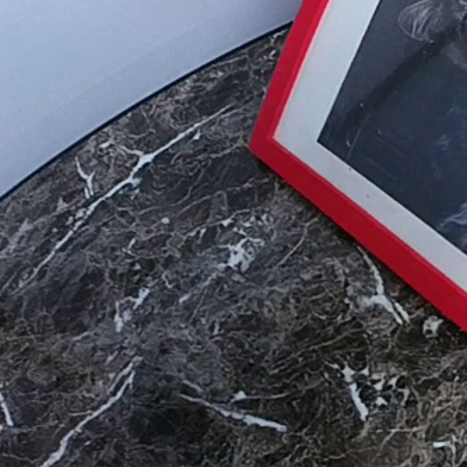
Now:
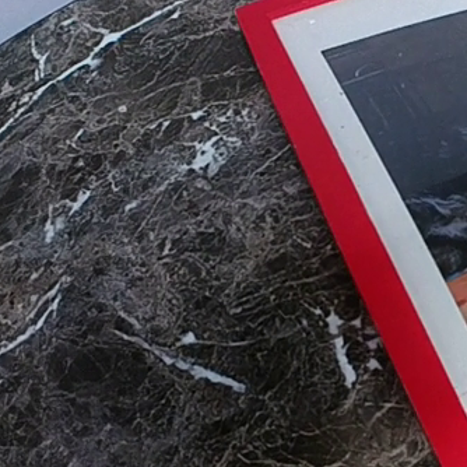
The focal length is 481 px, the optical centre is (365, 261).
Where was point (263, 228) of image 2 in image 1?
[288, 308]
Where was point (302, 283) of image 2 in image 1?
[322, 346]
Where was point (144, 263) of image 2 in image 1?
[200, 342]
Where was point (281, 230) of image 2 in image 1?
[302, 307]
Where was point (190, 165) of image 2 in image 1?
[227, 263]
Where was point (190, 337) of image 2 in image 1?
[241, 394]
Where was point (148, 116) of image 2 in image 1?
[188, 226]
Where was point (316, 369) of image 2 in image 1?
[338, 409]
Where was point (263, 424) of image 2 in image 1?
[302, 453]
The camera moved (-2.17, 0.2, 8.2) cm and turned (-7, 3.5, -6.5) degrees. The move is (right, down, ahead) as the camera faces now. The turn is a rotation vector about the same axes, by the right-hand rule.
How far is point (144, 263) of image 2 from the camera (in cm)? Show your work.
Same point in image 1: (200, 342)
Lens distortion: too large to triangulate
Estimated depth ~ 25.7 cm
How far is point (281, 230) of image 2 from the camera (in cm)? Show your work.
Same point in image 1: (302, 307)
Lens distortion: small
Without the rotation = (302, 307) rotated by (7, -3.5, 6.5) degrees = (271, 239)
Shift in x = 271 - 281 = -10 px
Pixels from centre = 271 - 365 = -94 px
Depth = (focal length * move right - pixels from centre * move ahead) / shift = (481 * (-2.17) - (-94) * 8.2) / (-10) = (-1043.77 - (-770.8)) / (-10) = -272.97 / (-10) = 27.3 cm
